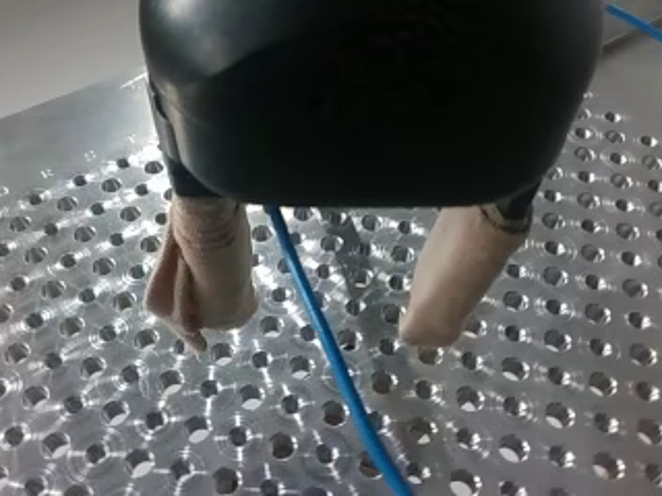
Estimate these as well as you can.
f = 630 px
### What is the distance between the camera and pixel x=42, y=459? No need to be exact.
19 centimetres

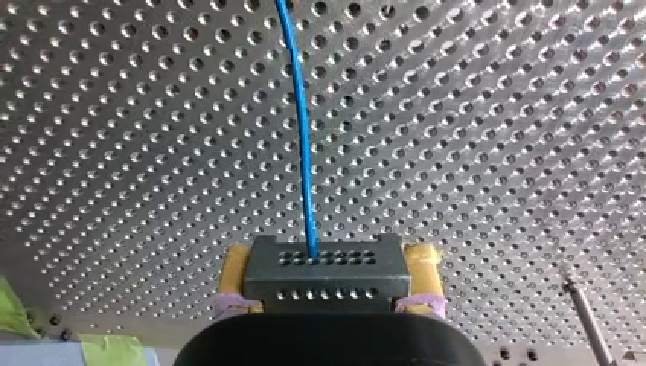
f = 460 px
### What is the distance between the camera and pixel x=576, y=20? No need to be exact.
27 centimetres

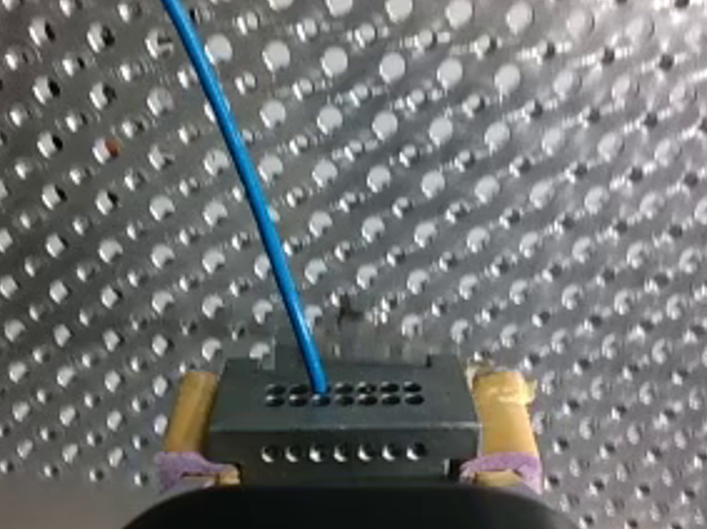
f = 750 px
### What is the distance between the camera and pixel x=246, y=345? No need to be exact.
30 centimetres

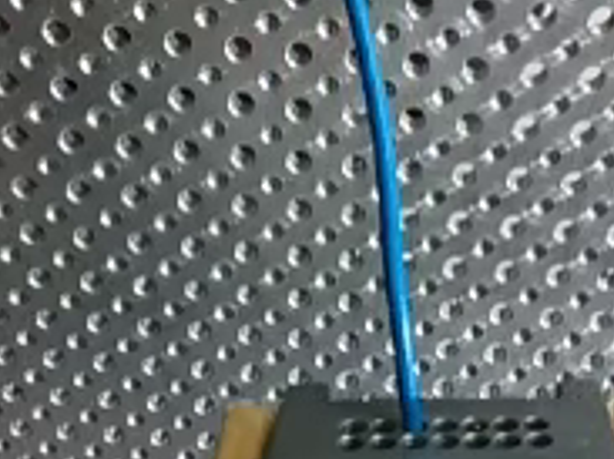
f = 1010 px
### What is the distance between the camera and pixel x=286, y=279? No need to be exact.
40 centimetres

